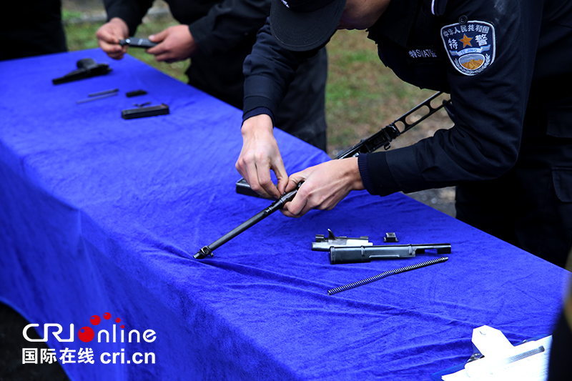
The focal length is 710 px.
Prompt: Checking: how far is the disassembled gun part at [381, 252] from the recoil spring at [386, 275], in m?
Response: 0.06 m

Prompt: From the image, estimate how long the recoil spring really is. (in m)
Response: 0.27 m

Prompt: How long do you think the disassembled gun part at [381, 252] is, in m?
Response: 0.27 m

